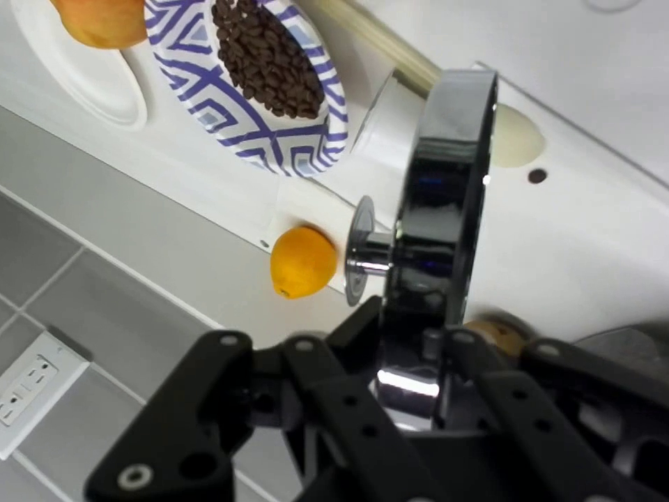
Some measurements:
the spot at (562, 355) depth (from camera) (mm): 121
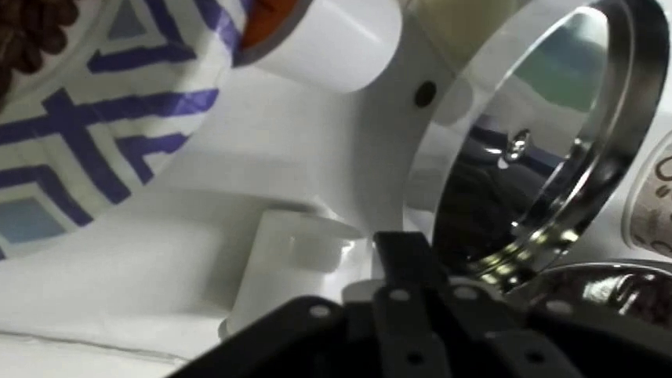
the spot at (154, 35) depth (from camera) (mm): 141
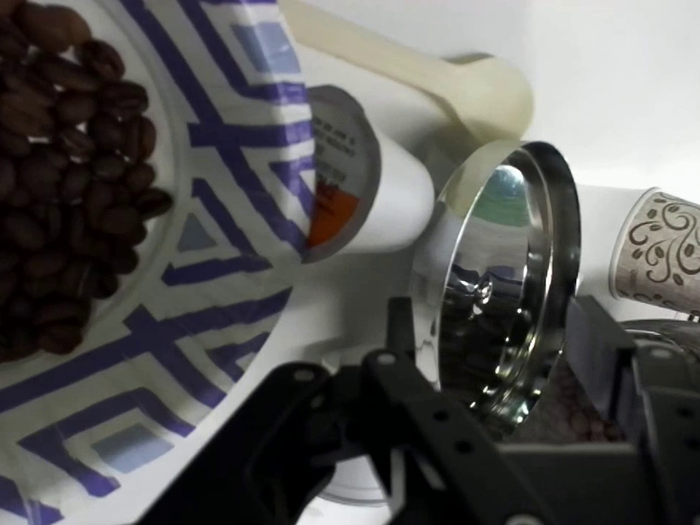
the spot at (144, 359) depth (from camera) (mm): 145
